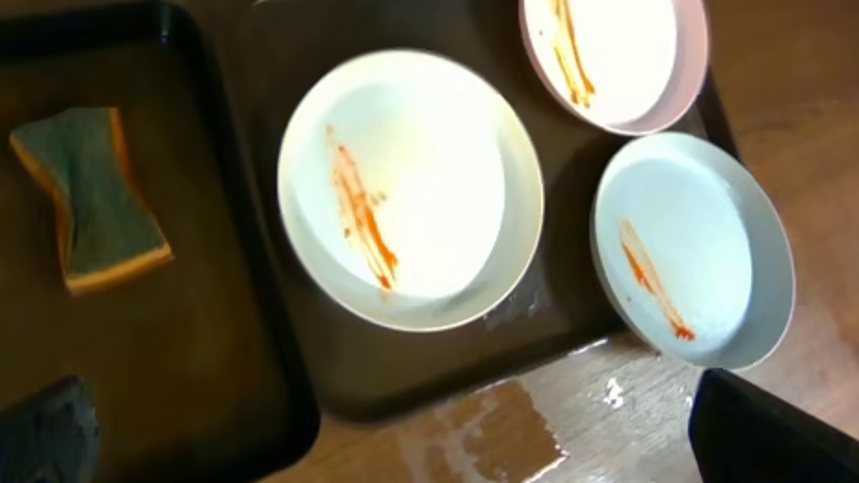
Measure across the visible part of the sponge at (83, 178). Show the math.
Physical size ~ 9.8 cm
Edges: (59, 113), (123, 282)
Size in the image = sqrt((123 - 59)**2 + (282 - 113)**2) = 181 px
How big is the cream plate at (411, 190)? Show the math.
Physical size ~ 18.9 cm
Edges: (409, 51), (409, 331)
Size in the image = 331 - 51 = 280 px
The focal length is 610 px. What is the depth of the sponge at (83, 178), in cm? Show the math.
Depth = focal length * physical size / size in the image = 610 * 9.8 / 181 = 33.0 cm
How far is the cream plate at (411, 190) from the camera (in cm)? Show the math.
Depth = focal length * physical size / size in the image = 610 * 18.9 / 280 = 41.2 cm
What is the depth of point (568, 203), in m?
0.458
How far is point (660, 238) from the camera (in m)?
0.478
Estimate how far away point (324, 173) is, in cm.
39.6
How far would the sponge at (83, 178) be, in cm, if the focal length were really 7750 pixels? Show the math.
Depth = focal length * physical size / size in the image = 7750 * 9.8 / 181 = 419.6 cm
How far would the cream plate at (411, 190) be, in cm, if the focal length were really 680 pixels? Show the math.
Depth = focal length * physical size / size in the image = 680 * 18.9 / 280 = 45.9 cm
